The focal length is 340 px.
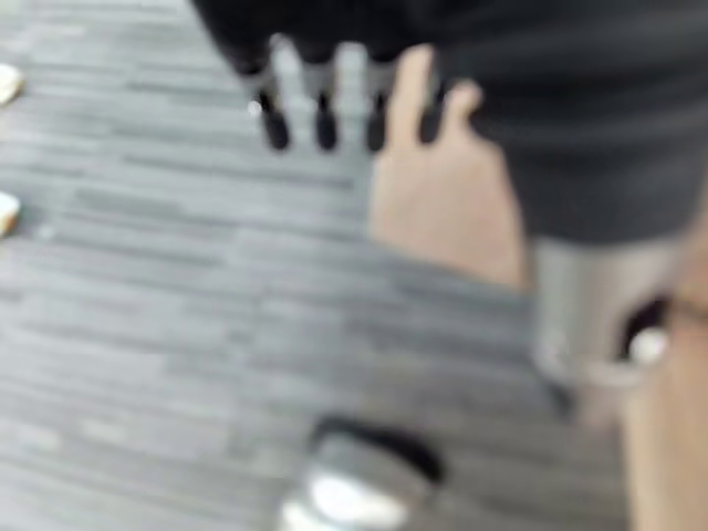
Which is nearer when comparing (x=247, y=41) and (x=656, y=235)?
(x=247, y=41)

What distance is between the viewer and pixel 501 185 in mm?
362

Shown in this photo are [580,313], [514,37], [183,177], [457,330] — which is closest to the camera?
[514,37]

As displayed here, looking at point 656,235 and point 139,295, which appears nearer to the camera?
point 656,235

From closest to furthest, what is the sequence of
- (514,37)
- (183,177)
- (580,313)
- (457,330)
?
1. (514,37)
2. (580,313)
3. (457,330)
4. (183,177)

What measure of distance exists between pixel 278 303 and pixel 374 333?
17.6 cm

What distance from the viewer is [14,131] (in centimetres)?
79.0

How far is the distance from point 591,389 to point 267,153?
2.381 feet

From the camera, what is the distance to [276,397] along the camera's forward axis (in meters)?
0.551

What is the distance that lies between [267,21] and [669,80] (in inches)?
4.01

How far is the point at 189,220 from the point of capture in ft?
2.222

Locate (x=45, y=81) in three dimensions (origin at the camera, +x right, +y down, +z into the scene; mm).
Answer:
(-770, -499, 838)

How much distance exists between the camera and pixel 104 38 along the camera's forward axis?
87.9cm

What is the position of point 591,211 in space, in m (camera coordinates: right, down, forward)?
(0.080, -0.025, 0.121)

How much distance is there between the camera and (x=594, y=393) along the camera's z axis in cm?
14.1

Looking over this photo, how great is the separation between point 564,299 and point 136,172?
33.38 inches

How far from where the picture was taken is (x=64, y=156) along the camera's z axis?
2.477 ft

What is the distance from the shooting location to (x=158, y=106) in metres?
0.789

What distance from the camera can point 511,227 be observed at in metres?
0.420

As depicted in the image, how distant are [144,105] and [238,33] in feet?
2.991

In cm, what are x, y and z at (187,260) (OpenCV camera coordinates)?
(-32.3, -4.6, 64.5)

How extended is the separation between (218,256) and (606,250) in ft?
2.062

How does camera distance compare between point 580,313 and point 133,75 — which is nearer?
point 580,313
